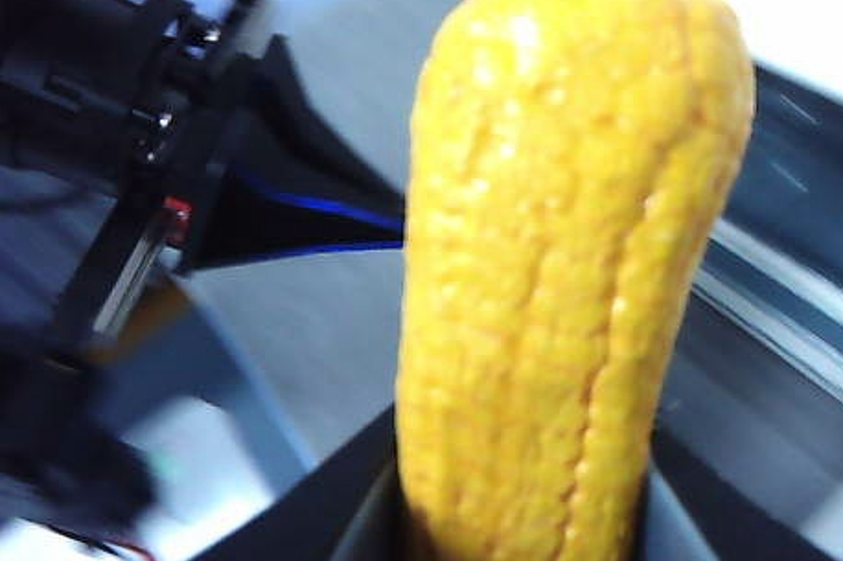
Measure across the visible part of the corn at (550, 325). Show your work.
Actual size ≈ 3.1 cm
Opposite edges: (402, 316), (676, 333)
Apparent size = √((676 - 402)² + (333 - 316)²) = 275 px
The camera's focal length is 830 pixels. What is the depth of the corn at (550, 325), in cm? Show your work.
Depth = focal length × actual size / apparent size = 830 × 3.1 / 275 = 9.4 cm
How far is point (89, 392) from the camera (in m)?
0.397
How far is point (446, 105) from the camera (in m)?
0.086
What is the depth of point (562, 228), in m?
0.085
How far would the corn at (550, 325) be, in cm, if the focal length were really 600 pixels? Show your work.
Depth = focal length × actual size / apparent size = 600 × 3.1 / 275 = 6.8 cm
